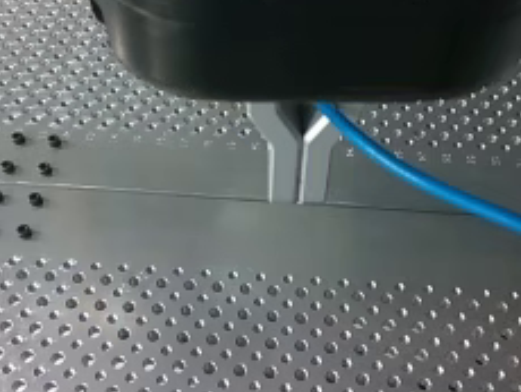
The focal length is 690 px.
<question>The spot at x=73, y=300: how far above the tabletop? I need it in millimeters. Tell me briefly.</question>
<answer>It's 0 mm up.</answer>
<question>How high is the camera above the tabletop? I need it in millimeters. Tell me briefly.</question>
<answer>It's 435 mm up.</answer>
